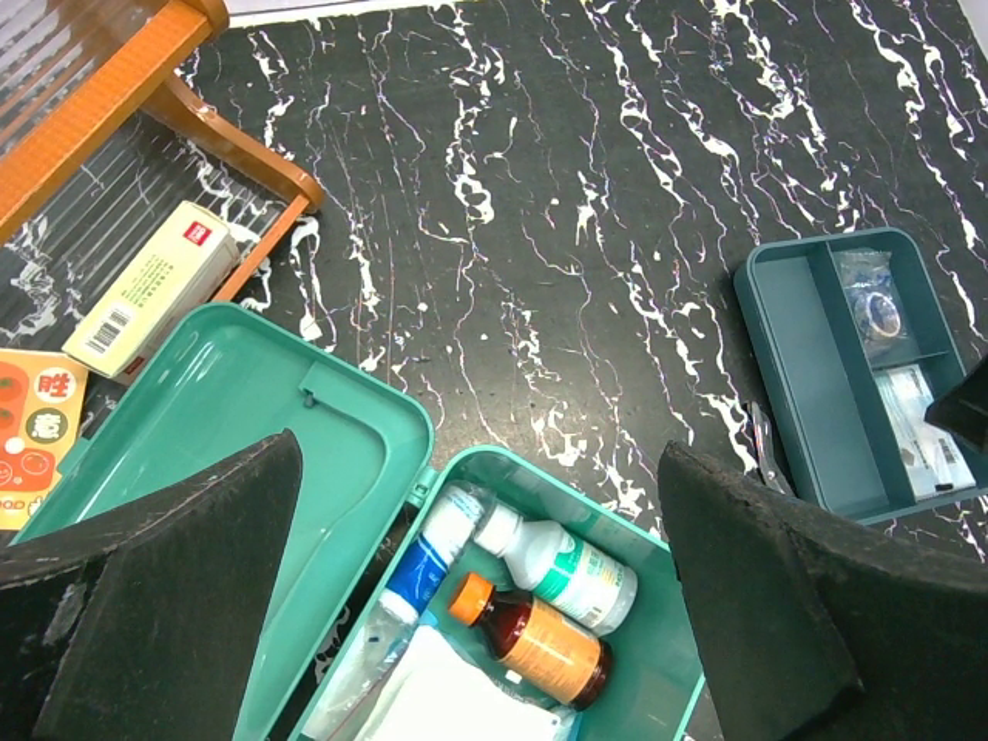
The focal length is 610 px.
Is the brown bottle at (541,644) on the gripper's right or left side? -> From what I can see, right.
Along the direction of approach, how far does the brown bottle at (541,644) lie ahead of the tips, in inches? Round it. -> I'd say 1 in.
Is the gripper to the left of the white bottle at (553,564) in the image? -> yes
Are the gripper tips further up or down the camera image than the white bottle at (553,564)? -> The gripper tips are further up in the camera image.
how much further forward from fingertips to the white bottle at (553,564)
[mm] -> 64 mm in the pointing direction.
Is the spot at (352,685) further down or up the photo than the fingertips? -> The spot at (352,685) is further down in the photo.
